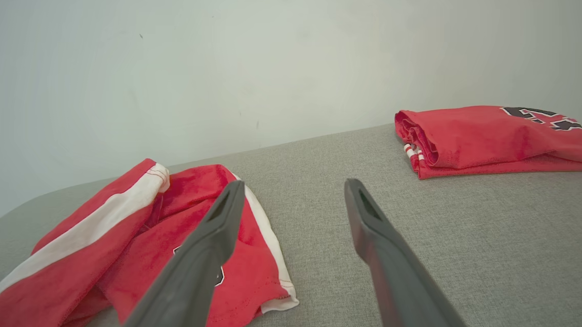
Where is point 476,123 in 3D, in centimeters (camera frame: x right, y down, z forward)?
(22.8, -5.0, 29.9)

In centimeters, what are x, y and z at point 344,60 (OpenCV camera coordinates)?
(11.7, -22.6, 55.7)

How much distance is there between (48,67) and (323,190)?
0.73m

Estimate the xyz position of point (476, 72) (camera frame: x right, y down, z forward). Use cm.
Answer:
(41.4, -20.6, 54.7)

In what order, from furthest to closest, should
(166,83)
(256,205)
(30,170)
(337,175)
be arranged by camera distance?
(30,170)
(166,83)
(337,175)
(256,205)

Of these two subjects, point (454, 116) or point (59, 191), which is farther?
point (59, 191)

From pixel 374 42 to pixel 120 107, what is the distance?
0.61 m

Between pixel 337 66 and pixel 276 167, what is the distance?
313mm

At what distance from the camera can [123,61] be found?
23.15 inches

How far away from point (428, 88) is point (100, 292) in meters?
0.66

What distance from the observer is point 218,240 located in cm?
8.1

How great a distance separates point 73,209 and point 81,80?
14.52 inches

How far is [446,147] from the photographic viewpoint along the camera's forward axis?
0.894 ft

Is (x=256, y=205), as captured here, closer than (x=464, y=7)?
Yes

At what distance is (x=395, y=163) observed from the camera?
0.32 meters

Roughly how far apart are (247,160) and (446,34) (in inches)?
19.30

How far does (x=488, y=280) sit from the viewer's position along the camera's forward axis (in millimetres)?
171

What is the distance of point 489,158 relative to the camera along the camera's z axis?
0.26 meters

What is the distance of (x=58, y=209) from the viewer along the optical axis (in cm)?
43.7

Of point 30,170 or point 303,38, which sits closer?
point 303,38

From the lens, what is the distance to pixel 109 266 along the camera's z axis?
226 mm

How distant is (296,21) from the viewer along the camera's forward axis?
53.3cm

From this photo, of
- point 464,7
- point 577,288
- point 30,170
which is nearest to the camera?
point 577,288
